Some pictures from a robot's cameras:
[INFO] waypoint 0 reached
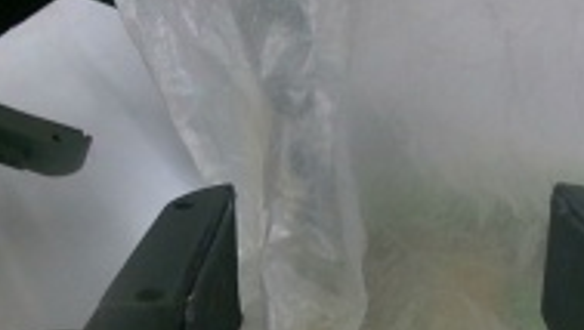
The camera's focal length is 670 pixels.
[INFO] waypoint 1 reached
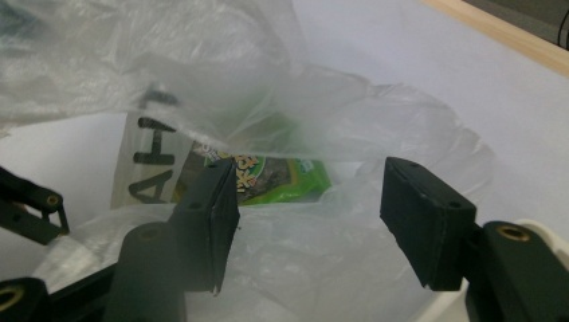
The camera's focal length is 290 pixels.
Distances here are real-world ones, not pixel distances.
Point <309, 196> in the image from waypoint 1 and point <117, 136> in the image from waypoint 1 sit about 0.21 meters from each other.
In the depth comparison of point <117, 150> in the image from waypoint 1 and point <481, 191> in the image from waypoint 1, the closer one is point <481, 191> in the image from waypoint 1.
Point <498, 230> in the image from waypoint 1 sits 0.07 meters from the camera.
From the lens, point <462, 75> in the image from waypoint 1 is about 0.28 meters away.
